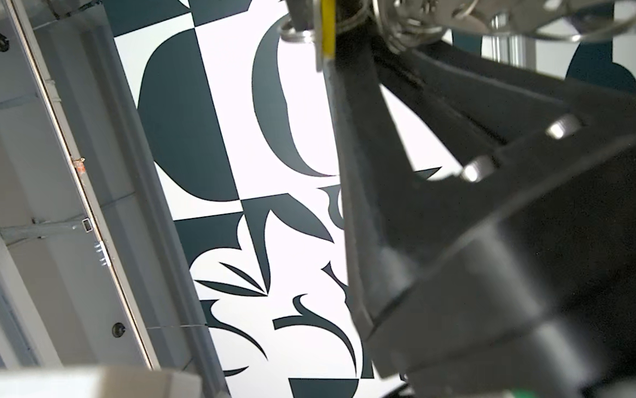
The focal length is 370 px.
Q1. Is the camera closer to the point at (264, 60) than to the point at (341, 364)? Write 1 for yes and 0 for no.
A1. 1

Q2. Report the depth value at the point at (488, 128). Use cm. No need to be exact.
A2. 9 centimetres

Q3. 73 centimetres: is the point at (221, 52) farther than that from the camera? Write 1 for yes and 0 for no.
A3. 0

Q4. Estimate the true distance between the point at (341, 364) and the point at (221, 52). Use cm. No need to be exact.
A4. 51 centimetres

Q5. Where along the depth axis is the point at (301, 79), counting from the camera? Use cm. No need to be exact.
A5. 52 centimetres

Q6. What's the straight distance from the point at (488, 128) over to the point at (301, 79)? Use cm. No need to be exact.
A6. 45 centimetres

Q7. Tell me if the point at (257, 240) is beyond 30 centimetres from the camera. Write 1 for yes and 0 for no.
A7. 1

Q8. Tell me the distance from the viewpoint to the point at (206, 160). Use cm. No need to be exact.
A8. 58 centimetres

